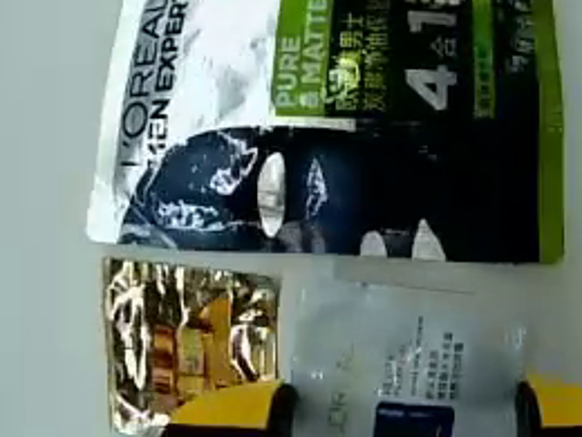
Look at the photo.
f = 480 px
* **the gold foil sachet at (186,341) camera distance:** 6.0 in
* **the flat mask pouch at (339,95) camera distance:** 5.6 in
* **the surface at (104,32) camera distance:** 6.4 in
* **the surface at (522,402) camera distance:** 3.7 in
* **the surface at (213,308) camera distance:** 5.9 in
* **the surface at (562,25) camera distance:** 5.3 in
